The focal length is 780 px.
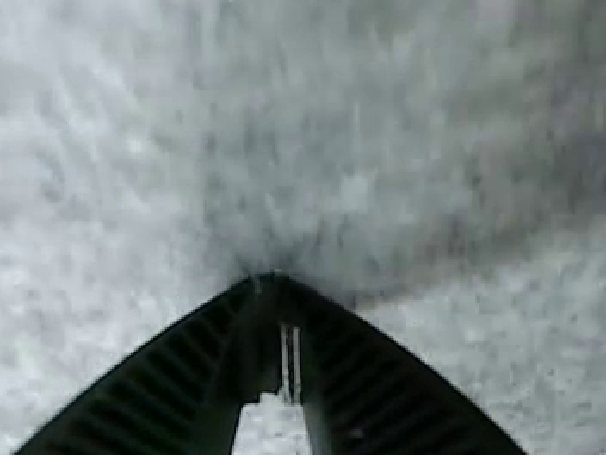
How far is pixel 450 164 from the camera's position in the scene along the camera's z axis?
5.36 inches

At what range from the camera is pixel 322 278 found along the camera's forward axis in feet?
0.507

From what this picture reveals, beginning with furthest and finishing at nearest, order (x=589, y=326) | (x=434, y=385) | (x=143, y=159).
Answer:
(x=589, y=326), (x=143, y=159), (x=434, y=385)

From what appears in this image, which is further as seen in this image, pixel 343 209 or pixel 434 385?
pixel 343 209

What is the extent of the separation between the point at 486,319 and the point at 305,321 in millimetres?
57

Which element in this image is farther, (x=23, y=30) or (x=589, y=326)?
(x=589, y=326)

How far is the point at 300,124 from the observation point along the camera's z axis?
0.129m

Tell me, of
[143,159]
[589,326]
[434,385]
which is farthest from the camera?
[589,326]

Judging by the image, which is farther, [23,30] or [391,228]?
[391,228]

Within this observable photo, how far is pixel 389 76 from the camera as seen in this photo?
0.123 metres

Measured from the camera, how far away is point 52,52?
11.9 cm

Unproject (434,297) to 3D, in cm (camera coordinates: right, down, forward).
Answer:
(2.7, 1.4, 16.0)

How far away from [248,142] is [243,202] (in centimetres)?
1.4

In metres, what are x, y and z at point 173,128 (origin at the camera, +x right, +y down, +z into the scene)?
(-0.022, -0.016, 0.129)

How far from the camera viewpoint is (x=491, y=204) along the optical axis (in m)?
0.143

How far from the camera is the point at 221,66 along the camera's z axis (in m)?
0.121

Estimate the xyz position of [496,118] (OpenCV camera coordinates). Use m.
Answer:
(0.032, -0.018, 0.129)

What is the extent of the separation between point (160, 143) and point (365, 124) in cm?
3.5

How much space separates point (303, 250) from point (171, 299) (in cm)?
2.9

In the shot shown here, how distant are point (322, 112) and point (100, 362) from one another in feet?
0.259

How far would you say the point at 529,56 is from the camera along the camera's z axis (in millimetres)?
121

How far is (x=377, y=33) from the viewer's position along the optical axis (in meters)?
0.118
